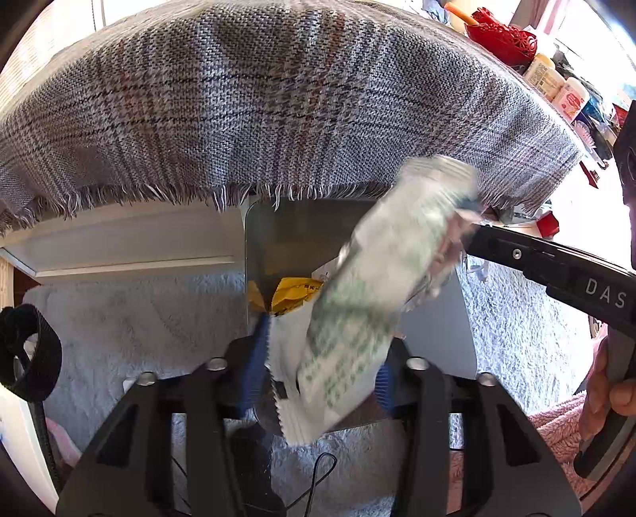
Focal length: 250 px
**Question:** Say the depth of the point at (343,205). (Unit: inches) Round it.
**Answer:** Approx. 9 in.

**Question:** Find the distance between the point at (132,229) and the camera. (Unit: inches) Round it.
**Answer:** Approx. 11 in.

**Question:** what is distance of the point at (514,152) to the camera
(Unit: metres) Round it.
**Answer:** Approx. 0.18 m.

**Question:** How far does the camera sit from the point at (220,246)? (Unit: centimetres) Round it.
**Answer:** Approx. 35 cm.

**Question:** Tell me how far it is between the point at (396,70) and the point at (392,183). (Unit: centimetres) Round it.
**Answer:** Approx. 12 cm.

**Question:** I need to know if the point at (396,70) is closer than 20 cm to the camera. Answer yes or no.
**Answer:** Yes.

